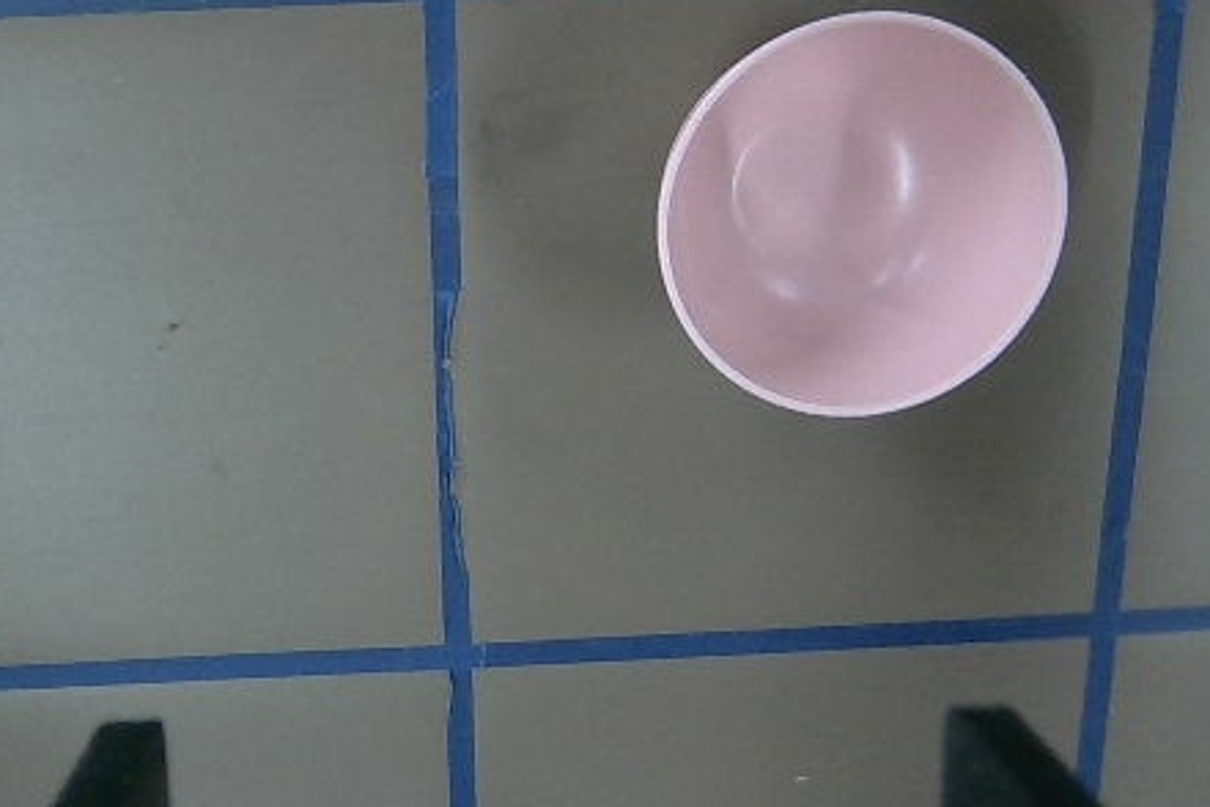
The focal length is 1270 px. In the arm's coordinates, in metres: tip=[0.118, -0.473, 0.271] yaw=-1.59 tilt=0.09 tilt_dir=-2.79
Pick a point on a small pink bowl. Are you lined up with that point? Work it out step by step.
Small pink bowl: at (865, 190)
Going straight down, the gripper lands at: (468, 307)
Offset right in the picture ≈ 0.130 m
Offset up in the picture ≈ 0.037 m
Picture right, in the arm's axes = (cos(yaw), sin(yaw)) = (cos(-1.59), sin(-1.59)) = (-0.019, -1.000)
Picture up, in the arm's axes = (-sin(yaw), cos(yaw)) = (1.000, -0.019)
Move = offset right × picture right + offset up × picture up = 0.130 × (-0.019, -1.000) + 0.037 × (1.000, -0.019) = (0.035, -0.131) m
New position = tip + move = (0.118, -0.473) + (0.035, -0.131) = (0.153, -0.604) m
Distance to move = √(0.035² + (-0.131)²) = 0.136 m
Lined up (within 0.02 m)? 0.136 ≥ 0.02, so no
